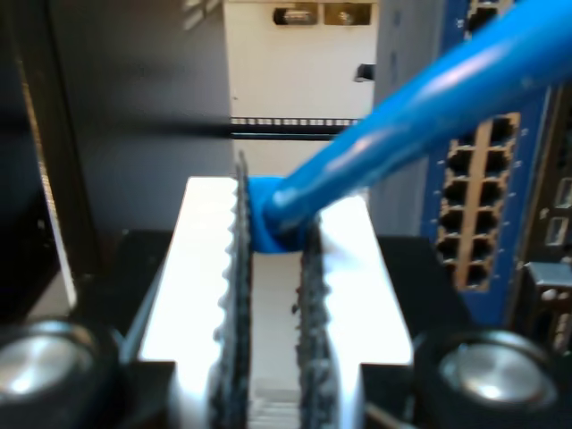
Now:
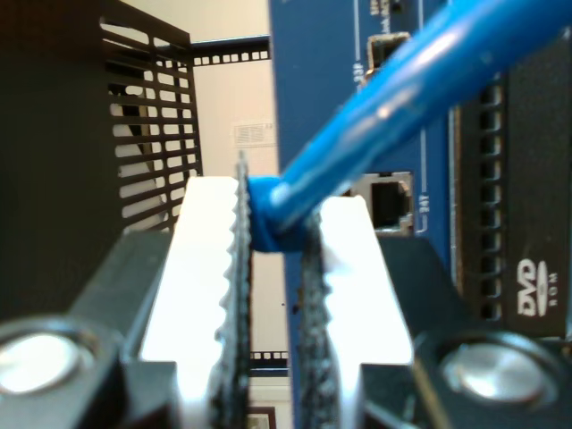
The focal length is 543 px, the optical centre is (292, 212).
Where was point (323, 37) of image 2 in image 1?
out of view
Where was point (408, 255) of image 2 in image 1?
on the gripper
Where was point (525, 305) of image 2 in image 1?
out of view
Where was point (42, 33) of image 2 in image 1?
out of view
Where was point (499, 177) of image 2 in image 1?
out of view
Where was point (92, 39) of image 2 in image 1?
out of view
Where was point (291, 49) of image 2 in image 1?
out of view
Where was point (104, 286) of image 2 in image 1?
on the gripper
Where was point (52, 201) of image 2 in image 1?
out of view
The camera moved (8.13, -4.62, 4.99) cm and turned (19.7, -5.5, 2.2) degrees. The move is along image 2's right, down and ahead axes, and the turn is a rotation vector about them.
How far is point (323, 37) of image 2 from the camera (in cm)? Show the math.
Same point in image 1: out of view, so can't triangulate
Depth ~ 13.6 cm
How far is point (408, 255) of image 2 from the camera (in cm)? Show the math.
Same point in image 1: it moves with the camera, so can't triangulate
Depth ~ 8.9 cm
